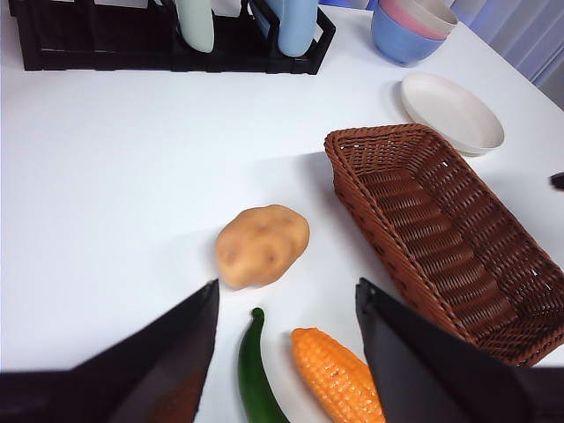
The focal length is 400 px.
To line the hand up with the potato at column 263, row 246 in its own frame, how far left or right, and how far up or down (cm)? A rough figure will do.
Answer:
2 centimeters left and 7 centimeters down
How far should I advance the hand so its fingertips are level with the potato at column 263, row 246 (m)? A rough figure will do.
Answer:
Approx. 0.18 meters
